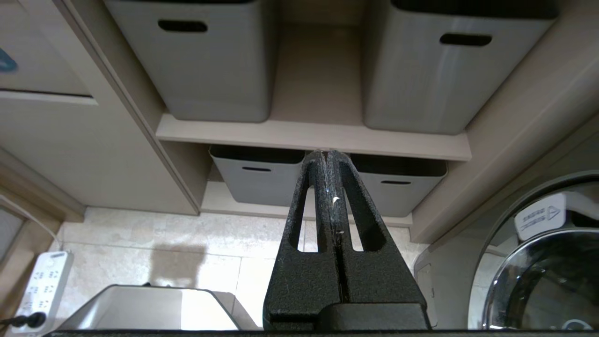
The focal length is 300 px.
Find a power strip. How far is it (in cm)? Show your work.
Location: (42, 296)
Edges: (26, 288), (60, 299)
Apparent size = √((60 - 26)² + (299 - 288)²) = 36 px
Physical size ≈ 10.6 cm
Distance from the camera = focal length · physical size / apparent size = 300 · 10.6 / 36 = 88.3 cm
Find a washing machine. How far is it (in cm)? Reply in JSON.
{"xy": [506, 274], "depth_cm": 53.0}
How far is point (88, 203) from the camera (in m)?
1.043
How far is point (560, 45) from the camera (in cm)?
44.2
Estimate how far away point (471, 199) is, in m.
0.719
